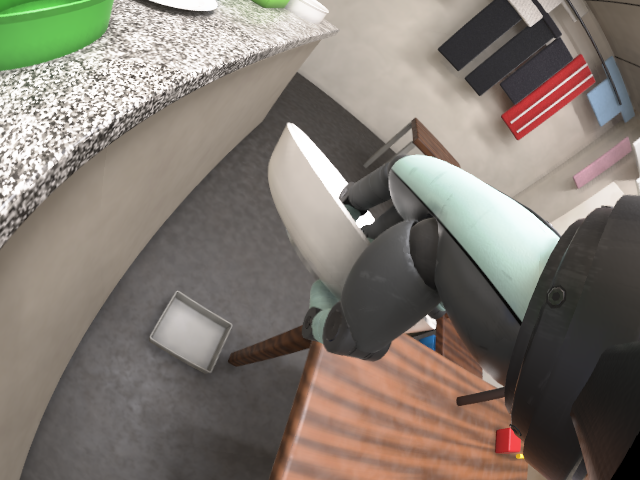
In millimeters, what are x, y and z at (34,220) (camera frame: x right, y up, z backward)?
(-407, 28, -249)

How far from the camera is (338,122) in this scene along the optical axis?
8.609ft

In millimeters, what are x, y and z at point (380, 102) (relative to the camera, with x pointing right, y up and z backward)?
(662, 1504, -2762)

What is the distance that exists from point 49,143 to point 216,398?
3.352 ft

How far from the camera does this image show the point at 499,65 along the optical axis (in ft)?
6.17

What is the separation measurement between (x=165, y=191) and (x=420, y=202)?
0.97m

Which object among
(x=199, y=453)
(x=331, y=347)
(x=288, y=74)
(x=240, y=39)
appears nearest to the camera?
(x=331, y=347)

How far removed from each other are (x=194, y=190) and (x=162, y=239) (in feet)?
1.08

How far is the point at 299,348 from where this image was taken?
672 millimetres

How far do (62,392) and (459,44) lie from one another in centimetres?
341.1

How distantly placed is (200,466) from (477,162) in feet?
11.97

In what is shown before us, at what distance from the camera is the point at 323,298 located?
141 millimetres

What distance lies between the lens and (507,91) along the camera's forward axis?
6.619ft

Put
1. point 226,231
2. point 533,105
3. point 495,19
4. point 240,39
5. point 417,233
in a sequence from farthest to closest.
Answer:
point 533,105
point 495,19
point 226,231
point 240,39
point 417,233

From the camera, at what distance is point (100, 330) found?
30.00 inches

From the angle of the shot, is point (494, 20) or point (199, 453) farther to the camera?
point (494, 20)

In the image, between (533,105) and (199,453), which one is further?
(533,105)

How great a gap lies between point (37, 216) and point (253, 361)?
0.79 metres

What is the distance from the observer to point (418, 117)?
276.2cm

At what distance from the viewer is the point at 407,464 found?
1.445 ft

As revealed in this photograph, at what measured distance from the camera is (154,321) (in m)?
0.91

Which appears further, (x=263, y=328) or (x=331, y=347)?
(x=263, y=328)

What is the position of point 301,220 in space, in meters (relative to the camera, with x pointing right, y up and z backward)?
(-0.009, 0.009, -0.132)
